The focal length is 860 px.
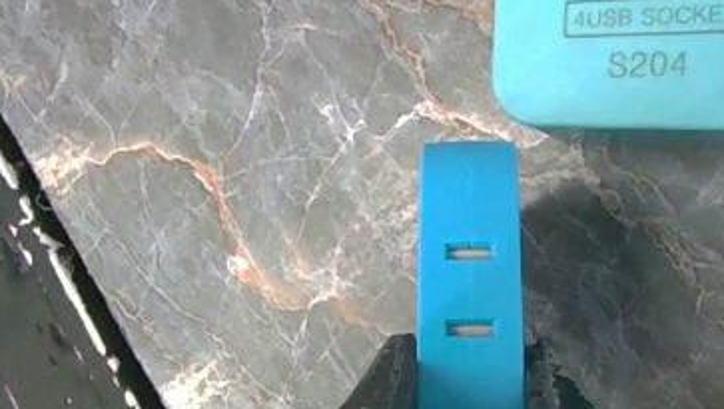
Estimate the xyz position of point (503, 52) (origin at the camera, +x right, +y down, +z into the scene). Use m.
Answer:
(0.028, -0.029, 0.165)

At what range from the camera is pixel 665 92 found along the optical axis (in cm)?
15.0

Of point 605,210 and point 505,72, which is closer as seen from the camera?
point 505,72

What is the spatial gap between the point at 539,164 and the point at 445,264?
0.068m

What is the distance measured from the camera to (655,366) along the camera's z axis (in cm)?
18.0

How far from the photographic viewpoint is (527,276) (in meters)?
0.194

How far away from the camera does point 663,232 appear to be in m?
0.179

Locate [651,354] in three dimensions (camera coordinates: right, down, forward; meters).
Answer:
(0.063, 0.033, 0.180)

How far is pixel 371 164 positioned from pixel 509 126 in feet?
0.119

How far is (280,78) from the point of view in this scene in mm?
226

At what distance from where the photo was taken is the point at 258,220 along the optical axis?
22.9 centimetres

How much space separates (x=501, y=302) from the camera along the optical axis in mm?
129

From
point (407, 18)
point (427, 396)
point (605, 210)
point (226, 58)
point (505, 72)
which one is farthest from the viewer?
point (226, 58)

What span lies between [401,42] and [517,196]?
83 mm

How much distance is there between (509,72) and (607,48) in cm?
1.9

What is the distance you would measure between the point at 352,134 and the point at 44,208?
4.02 inches

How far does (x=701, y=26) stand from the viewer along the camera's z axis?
148 millimetres

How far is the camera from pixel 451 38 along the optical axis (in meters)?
0.204

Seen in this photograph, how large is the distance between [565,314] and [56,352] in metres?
0.151

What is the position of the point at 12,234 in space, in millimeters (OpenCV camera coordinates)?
(-100, 9, 268)

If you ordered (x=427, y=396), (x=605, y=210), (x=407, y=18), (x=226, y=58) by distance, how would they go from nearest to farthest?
(x=427, y=396) < (x=605, y=210) < (x=407, y=18) < (x=226, y=58)

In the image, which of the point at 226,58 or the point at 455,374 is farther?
the point at 226,58

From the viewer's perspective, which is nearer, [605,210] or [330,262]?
[605,210]
